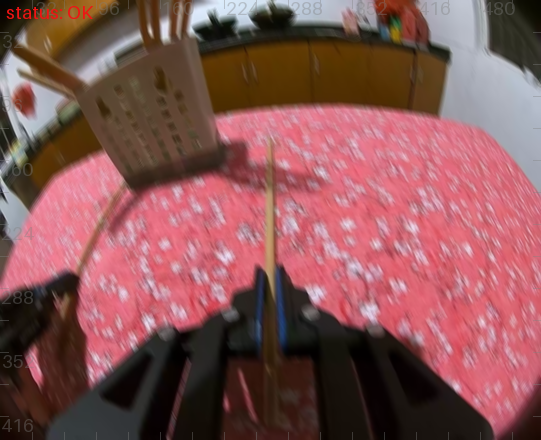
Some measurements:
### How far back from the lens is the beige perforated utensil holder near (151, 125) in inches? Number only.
6.5

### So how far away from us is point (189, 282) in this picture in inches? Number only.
5.3

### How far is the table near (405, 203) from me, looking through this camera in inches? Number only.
6.2

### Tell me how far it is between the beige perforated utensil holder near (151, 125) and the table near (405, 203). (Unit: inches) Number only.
9.8

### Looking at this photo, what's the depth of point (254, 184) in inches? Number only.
7.6

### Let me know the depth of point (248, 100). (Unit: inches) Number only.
46.5

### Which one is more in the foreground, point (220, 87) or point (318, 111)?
point (318, 111)

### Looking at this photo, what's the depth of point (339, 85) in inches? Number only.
43.8

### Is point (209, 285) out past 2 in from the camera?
yes

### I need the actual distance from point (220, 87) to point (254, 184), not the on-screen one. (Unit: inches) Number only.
48.4

